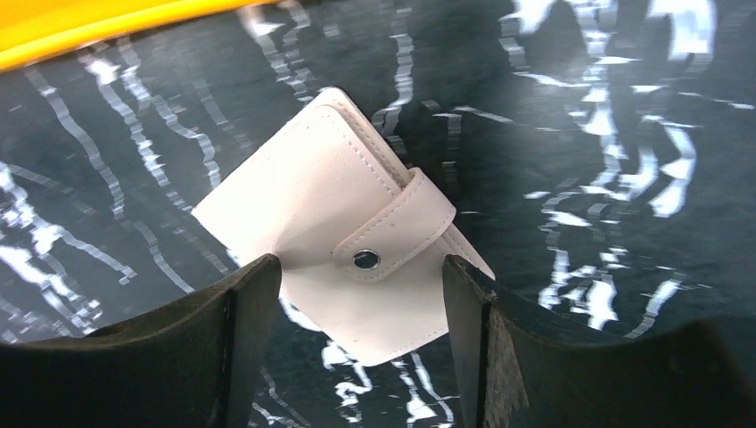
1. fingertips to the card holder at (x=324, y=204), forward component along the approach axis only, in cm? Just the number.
1.1
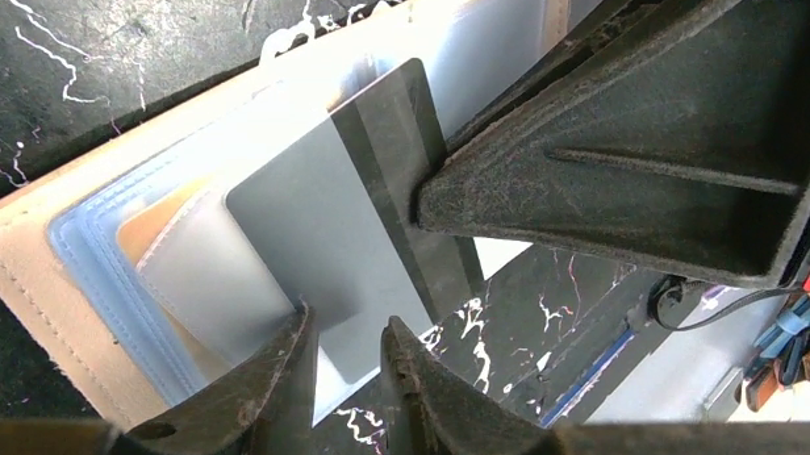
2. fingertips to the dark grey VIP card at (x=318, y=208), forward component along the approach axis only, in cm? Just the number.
1.4
